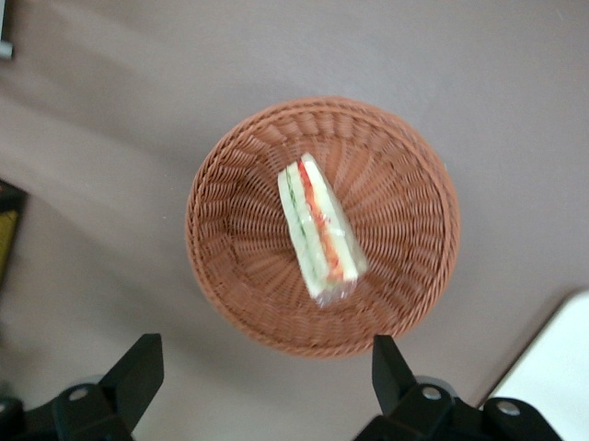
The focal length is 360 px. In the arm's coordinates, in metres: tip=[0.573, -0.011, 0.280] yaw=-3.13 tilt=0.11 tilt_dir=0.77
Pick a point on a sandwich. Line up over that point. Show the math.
Sandwich: pixel (317, 230)
Where the gripper would land: (297, 234)
Gap right in the image ≈ 0.018 m
Gap up in the image ≈ 0.005 m
Image right, in the arm's axes = (cos(yaw), sin(yaw)) = (cos(-3.13), sin(-3.13)) = (-1.000, -0.012)
Image up, in the arm's axes = (-sin(yaw), cos(yaw)) = (0.012, -1.000)
Move = gap right × image right + gap up × image up = 0.018 × (-1.000, -0.012) + 0.005 × (0.012, -1.000) = (-0.018, -0.005) m
Target = tip + move = (0.573, -0.011) + (-0.018, -0.005) = (0.555, -0.016) m
Length of the move = √((-0.018)² + (-0.005)²) = 0.019 m
Lined up before moving (within 0.02 m)? 0.019 < 0.02, so yes
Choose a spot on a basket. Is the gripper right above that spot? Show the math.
Basket: pixel (405, 194)
Where the gripper would land: (297, 234)
Gap right in the image ≈ 0.117 m
Gap up in the image ≈ 0.026 m
Image right, in the arm's axes = (cos(yaw), sin(yaw)) = (cos(-3.13), sin(-3.13)) = (-1.000, -0.012)
Image up, in the arm's axes = (-sin(yaw), cos(yaw)) = (0.012, -1.000)
Move = gap right × image right + gap up × image up = 0.117 × (-1.000, -0.012) + 0.026 × (0.012, -1.000) = (-0.117, -0.027) m
Target = tip + move = (0.573, -0.011) + (-0.117, -0.027) = (0.456, -0.038) m
Length of the move = √((-0.117)² + (-0.027)²) = 0.120 m
Lined up (within 0.02 m)? 0.120 ≥ 0.02, so no
